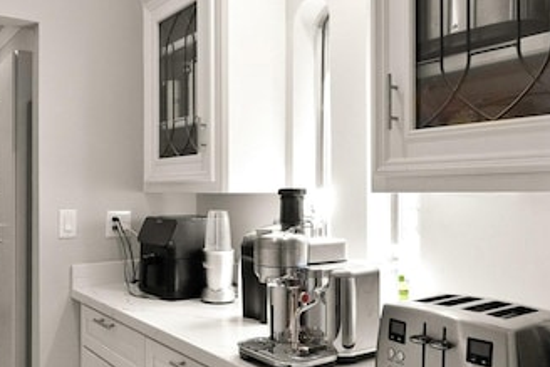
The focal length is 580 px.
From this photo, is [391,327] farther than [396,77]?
No

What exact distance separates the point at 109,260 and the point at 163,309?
0.58 metres

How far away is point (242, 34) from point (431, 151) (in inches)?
38.1

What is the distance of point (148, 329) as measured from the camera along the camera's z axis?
1731mm

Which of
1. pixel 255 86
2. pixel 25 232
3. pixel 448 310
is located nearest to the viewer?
pixel 448 310

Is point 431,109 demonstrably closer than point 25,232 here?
Yes

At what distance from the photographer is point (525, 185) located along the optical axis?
1.20 m

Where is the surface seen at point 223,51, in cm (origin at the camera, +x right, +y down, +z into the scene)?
(-18, -46, 202)

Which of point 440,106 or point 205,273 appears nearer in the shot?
point 440,106

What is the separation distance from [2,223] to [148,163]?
0.99 metres

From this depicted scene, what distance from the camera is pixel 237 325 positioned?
175 centimetres

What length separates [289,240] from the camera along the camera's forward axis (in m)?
1.43

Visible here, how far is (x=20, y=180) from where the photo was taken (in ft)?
8.68

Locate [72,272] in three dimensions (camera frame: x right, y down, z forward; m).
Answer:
(-0.84, 0.37, 2.29)

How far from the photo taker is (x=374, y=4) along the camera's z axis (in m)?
1.47

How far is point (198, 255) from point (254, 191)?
327 millimetres

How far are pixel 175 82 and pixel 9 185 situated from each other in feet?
3.59

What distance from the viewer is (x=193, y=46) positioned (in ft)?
7.14

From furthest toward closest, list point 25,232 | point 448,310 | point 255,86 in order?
point 25,232
point 255,86
point 448,310

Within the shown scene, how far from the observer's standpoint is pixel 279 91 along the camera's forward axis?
219 centimetres

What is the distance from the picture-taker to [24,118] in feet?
8.76

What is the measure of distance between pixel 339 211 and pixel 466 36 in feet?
2.75

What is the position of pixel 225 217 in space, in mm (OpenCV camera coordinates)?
(-185, 124, 2096)
